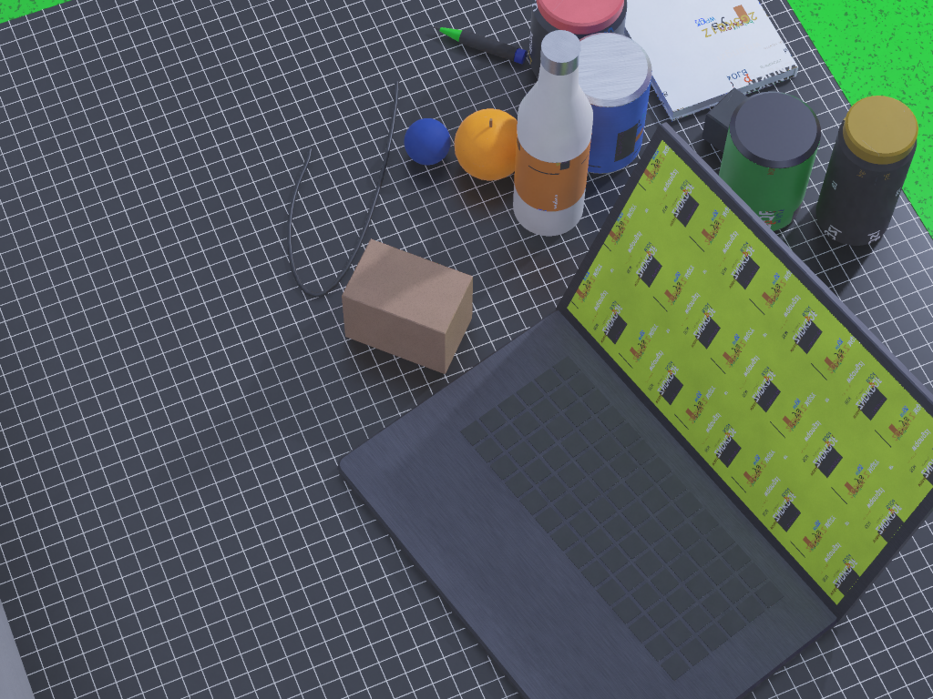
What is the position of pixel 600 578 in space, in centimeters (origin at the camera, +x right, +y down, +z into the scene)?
(10.4, 17.7, 163.8)

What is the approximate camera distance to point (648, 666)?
1606 mm

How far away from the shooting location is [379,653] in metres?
1.622

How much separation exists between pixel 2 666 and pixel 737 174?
722 millimetres

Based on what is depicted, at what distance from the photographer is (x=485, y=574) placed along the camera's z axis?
1.640 meters

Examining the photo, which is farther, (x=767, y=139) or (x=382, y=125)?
(x=382, y=125)

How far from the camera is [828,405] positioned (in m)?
1.567

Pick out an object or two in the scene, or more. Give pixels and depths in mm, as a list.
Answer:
- ball (427,141): 1794 mm
- box (407,306): 1681 mm

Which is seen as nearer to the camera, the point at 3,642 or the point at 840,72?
the point at 3,642

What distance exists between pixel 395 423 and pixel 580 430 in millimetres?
148

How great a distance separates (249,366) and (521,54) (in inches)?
14.88

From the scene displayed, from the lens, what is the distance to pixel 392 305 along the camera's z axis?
5.515ft

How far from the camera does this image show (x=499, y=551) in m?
1.649

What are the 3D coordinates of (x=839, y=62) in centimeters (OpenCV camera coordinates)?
(47.6, -36.7, 271.1)

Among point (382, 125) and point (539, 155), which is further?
point (382, 125)

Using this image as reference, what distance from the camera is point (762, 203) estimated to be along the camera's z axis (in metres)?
1.751

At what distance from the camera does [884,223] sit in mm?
1767

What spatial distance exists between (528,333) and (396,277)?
12.3cm
